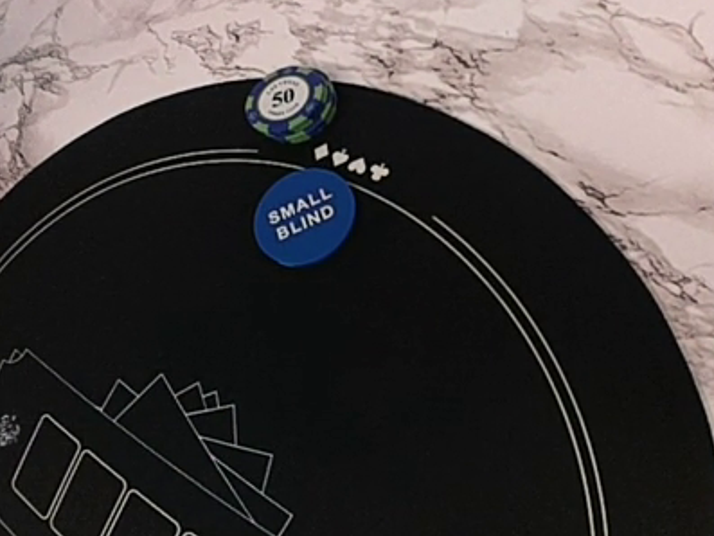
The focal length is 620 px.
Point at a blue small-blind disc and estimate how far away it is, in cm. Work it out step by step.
Position in the image: (303, 220)
Edges: (267, 254), (342, 179)
Apparent span = √((342 − 267)² + (254 − 179)²) = 106 px
Actual span ≈ 4.8 cm
Depth = focal length × actual span / apparent span = 620 × 4.8 / 106 = 28.1 cm
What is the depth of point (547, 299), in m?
0.243
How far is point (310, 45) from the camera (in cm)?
31.8
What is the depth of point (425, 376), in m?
0.243
